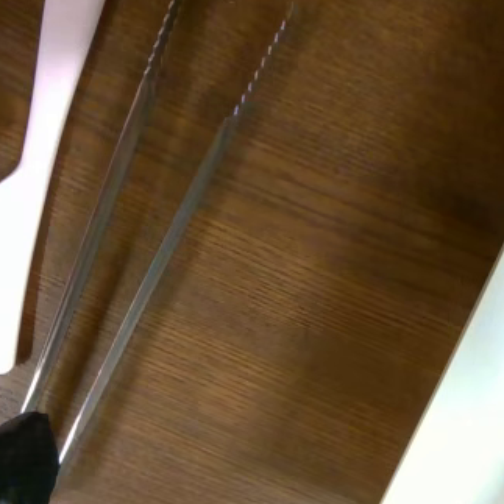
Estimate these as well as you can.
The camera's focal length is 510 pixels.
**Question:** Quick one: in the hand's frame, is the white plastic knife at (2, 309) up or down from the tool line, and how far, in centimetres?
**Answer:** down by 3.3 centimetres

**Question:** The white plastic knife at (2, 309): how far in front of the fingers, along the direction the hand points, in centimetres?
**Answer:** around 9.8 centimetres

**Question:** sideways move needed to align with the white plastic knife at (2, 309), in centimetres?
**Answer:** left by 11.6 centimetres

